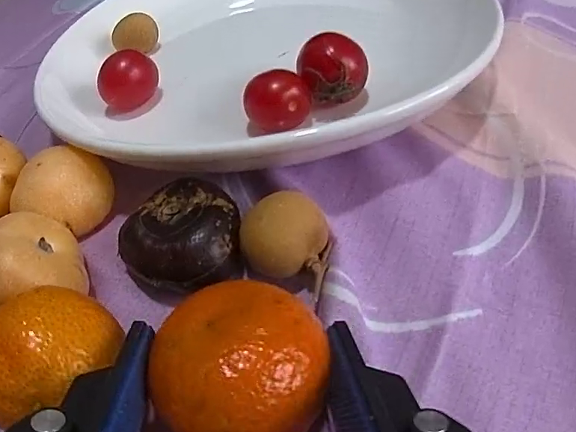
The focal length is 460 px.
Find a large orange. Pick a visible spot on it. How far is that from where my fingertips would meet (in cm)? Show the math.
Where the fingertips would meet: pixel (241, 348), depth ≈ 12.9 cm
Large orange: pixel (238, 359), depth ≈ 9.7 cm
Forward = object depth - fingertip depth = 9.7 - 12.9 = -3.2 cm
Right of the fingertips ≈ -0.1 cm
Down from the fingertips ≈ -0.7 cm
Straight-line distance = sqrt(forward^2 + right^2 + down^2) = sqrt((-3.2)^2 + (-0.1)^2 + (-0.7)^2) = 3.3 cm
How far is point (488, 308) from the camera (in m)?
0.13
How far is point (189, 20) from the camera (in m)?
0.30
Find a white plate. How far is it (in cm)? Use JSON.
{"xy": [238, 11], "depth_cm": 29.5}
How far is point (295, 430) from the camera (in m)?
0.10
